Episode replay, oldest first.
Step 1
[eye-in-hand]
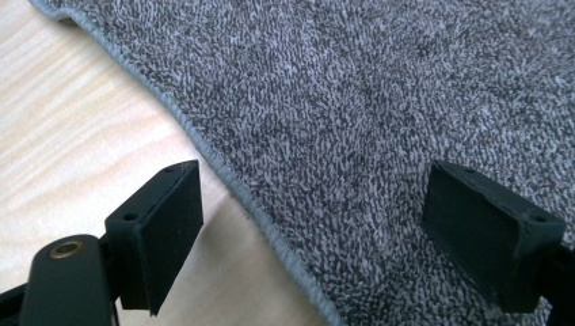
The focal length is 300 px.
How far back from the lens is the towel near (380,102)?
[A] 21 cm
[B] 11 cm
B

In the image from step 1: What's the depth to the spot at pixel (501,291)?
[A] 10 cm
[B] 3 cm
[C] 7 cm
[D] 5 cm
C

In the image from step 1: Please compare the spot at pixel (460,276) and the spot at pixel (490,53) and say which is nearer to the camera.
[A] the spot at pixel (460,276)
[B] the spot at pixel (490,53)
A

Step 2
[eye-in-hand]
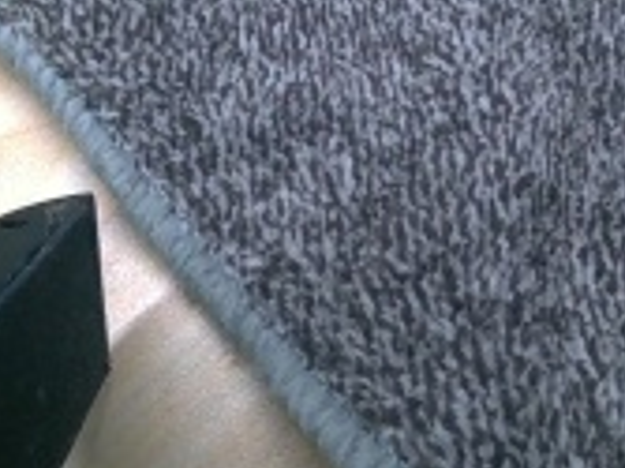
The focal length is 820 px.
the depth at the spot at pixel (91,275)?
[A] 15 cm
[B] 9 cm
B

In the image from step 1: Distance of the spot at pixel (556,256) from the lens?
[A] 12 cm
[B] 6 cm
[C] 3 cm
B

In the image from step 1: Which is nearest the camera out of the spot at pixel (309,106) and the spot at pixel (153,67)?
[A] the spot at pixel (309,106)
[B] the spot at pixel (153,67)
A

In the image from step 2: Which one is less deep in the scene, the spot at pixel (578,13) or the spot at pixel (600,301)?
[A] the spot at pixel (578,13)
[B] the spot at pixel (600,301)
B

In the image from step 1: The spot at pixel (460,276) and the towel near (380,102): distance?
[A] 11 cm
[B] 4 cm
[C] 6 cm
C

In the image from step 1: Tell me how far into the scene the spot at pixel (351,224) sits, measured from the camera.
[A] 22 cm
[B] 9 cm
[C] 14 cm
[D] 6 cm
B

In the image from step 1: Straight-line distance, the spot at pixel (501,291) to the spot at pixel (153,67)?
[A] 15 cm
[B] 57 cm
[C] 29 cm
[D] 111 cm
A

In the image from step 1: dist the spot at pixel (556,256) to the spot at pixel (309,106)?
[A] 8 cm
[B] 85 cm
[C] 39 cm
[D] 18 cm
A

